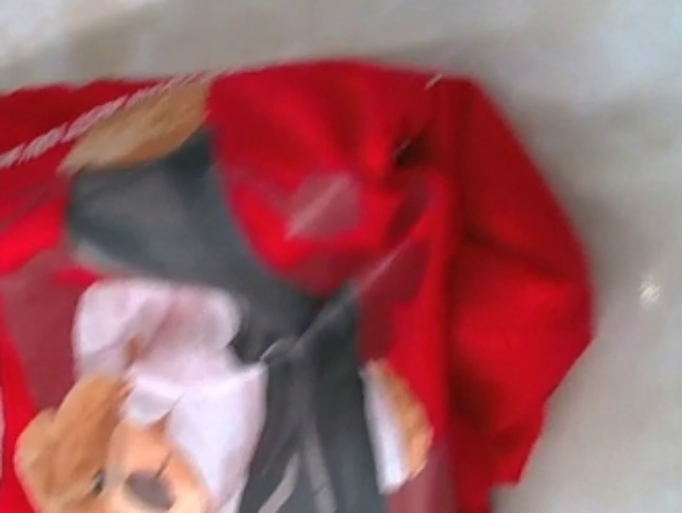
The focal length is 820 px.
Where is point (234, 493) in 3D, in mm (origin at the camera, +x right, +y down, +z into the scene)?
(-35, 78, 263)

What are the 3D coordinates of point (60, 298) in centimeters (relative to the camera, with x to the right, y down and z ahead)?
(-11.2, 1.7, 31.4)

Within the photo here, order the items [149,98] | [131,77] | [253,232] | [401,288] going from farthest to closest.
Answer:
[131,77] > [149,98] > [401,288] > [253,232]

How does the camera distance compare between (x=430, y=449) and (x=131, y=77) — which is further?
(x=131, y=77)

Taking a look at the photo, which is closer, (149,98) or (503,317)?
(503,317)

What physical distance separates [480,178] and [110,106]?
0.389 feet

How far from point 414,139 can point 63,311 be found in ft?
0.586

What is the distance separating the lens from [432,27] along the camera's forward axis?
256mm

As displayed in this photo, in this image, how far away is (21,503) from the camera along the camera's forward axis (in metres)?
0.341

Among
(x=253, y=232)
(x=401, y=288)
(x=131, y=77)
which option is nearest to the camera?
(x=253, y=232)

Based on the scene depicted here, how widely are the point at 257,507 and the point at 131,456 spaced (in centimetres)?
5.6

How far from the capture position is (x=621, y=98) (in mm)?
231

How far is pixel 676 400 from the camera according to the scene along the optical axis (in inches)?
9.03

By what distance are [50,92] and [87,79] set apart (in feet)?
0.059

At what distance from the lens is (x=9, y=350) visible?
1.095ft

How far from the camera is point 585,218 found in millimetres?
238

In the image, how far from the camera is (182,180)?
0.204m

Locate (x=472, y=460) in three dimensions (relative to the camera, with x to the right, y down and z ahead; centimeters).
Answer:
(3.6, 5.6, 22.7)

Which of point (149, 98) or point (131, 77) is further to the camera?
point (131, 77)

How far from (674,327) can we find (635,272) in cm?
1.8

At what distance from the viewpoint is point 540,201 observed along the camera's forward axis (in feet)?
0.728

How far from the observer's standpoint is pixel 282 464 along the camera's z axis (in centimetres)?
24.6

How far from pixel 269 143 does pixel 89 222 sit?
6.0cm
